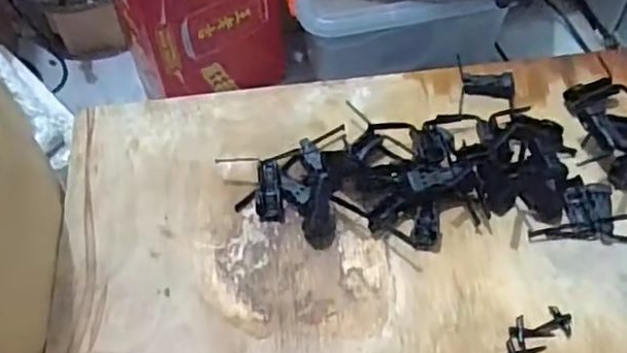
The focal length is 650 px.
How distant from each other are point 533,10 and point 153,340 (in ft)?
2.92

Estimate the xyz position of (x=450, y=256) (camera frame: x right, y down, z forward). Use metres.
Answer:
(0.106, 0.062, 0.502)

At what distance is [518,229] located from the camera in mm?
510

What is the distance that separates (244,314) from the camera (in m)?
0.48

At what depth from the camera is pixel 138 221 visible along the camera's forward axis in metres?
0.53

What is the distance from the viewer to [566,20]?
1.08m

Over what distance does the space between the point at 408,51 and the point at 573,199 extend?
1.725ft

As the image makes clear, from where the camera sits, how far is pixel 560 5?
1.08 metres

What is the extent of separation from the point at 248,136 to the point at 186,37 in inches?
13.58

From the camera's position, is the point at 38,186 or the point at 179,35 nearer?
the point at 38,186

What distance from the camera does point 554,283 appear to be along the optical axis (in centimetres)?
48.4

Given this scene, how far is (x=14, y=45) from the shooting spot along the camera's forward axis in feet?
3.52

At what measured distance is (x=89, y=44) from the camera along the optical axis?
1.07 metres

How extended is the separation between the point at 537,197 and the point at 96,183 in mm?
366

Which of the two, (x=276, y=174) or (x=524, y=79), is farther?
(x=524, y=79)

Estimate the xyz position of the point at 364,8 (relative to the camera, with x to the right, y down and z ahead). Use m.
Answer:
(0.071, -0.233, 0.907)

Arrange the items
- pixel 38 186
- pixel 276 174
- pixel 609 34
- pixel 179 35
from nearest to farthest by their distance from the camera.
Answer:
pixel 38 186, pixel 276 174, pixel 179 35, pixel 609 34

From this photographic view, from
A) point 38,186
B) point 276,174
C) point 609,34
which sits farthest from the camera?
point 609,34

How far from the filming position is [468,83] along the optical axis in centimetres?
58.6

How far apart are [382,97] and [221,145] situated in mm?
155

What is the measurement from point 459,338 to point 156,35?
0.57m

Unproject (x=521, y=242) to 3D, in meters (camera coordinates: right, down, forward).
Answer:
(0.163, 0.051, 0.506)
